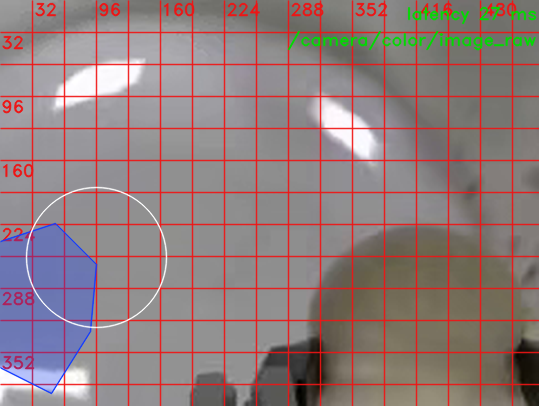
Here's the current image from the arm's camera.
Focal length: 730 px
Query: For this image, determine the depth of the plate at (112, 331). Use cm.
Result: about 39.0 cm
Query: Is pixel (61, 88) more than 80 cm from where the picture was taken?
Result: no
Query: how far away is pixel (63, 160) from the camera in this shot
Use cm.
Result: about 38.4 cm
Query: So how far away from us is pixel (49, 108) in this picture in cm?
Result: about 37.7 cm
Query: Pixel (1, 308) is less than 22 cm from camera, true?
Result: no
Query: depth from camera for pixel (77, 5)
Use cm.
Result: about 39.4 cm
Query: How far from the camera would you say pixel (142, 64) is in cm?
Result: about 37.7 cm
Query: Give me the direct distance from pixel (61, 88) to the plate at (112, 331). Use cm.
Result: about 12.3 cm
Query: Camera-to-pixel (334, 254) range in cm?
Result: about 39.4 cm
